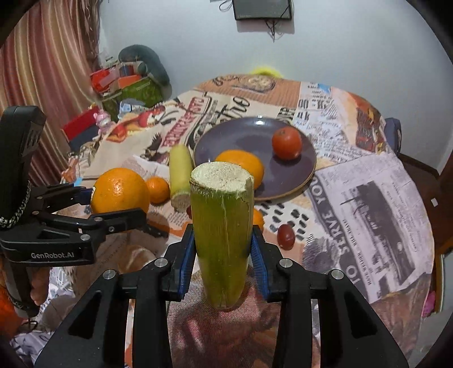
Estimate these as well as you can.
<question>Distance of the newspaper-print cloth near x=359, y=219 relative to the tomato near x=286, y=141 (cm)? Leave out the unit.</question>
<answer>15.2</answer>
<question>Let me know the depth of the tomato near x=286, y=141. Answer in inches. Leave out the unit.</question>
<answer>9.1</answer>
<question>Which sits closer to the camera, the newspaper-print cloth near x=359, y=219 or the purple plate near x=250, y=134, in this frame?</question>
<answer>newspaper-print cloth</answer>
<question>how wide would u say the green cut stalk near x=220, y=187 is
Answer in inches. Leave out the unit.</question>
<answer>1.3</answer>
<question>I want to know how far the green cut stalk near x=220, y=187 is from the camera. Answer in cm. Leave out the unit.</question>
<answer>8.5</answer>
